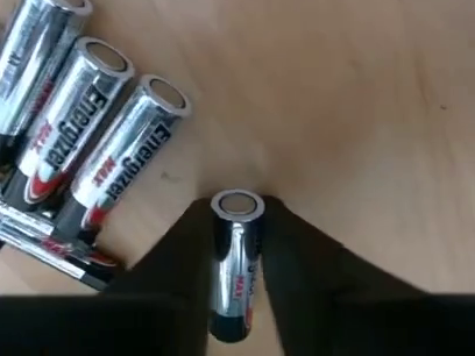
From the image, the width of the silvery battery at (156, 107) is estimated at 0.011 m.
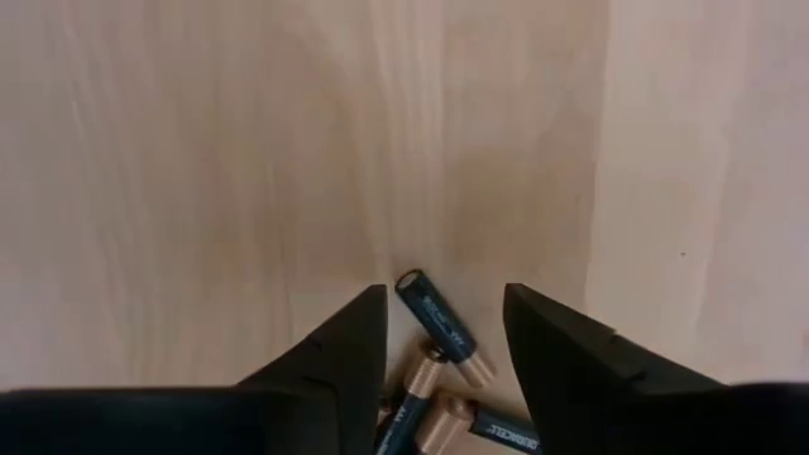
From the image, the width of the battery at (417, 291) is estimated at 0.010 m.
